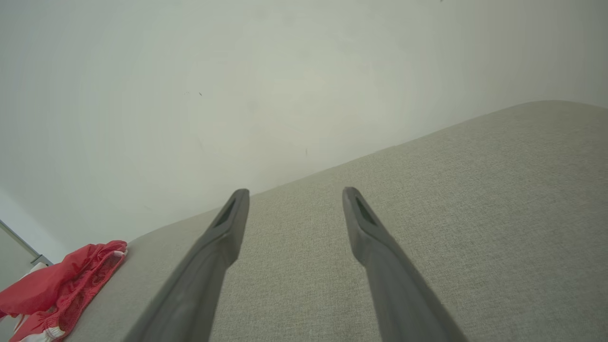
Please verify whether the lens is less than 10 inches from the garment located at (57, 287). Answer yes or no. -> no
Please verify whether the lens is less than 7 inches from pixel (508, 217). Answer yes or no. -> no
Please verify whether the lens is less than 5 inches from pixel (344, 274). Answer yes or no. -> no
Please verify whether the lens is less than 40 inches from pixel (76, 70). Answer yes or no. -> yes
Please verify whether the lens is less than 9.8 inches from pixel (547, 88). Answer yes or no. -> no
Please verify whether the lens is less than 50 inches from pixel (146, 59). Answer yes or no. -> yes
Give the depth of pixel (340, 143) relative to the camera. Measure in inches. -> 24.8 inches
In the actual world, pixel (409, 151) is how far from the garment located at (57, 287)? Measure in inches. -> 26.9 inches
